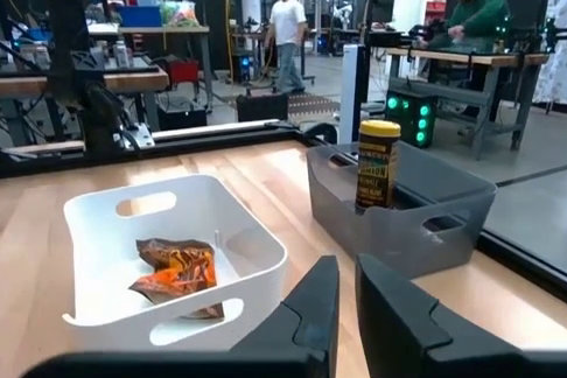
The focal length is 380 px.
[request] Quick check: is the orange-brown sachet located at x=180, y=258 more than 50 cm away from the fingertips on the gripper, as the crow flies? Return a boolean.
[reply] false
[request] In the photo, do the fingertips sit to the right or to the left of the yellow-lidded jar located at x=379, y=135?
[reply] left
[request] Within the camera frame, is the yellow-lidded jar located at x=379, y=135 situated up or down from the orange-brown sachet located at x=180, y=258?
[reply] up
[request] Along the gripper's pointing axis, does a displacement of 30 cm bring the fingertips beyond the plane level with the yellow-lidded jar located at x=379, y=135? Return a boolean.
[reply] false
